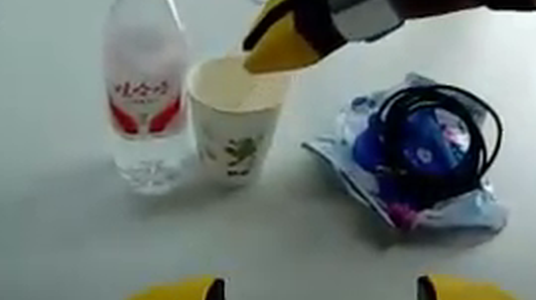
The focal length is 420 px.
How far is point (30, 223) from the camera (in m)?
0.229
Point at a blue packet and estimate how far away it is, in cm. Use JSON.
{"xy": [435, 138], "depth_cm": 36.1}
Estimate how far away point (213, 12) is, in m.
0.529
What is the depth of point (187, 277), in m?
0.237
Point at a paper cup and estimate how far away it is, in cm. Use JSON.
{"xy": [245, 120], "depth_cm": 26.4}
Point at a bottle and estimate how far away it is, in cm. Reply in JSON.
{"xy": [143, 50], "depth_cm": 21.5}
